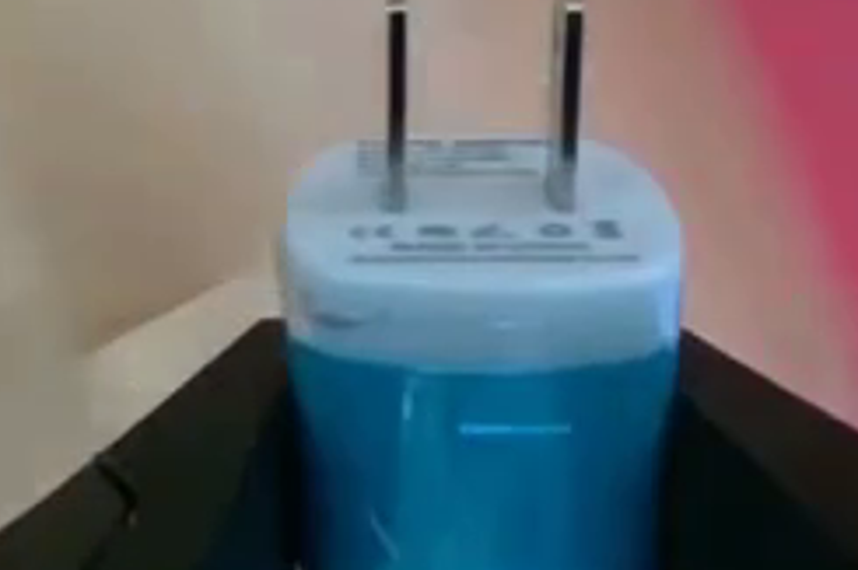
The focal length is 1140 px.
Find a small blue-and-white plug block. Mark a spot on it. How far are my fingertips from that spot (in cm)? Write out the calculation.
Where the fingertips would meet: at (477, 373), depth: about 10.9 cm
Small blue-and-white plug block: at (474, 410), depth: about 8.2 cm
Forward = object depth - fingertip depth = 8.2 - 10.9 = -2.7 cm
Right of the fingertips: about -0.3 cm
Down from the fingertips: about -0.2 cm
Straight-line distance = sqrt(forward^2 + right^2 + down^2) = sqrt((-2.7)^2 + (-0.3)^2 + (-0.2)^2) = 2.7 cm
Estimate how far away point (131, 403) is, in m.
0.209
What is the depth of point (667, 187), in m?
0.240
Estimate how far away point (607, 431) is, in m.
0.084
